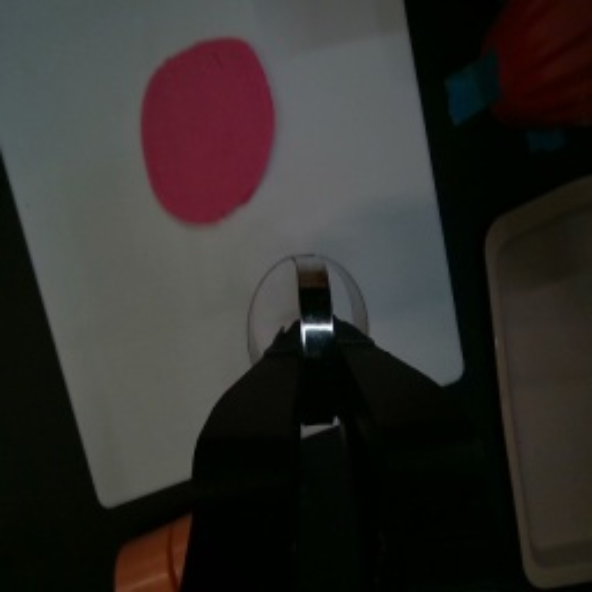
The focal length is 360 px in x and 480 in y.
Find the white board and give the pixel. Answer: x=93, y=301
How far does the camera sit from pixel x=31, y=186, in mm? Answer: Estimated at 216 millimetres.
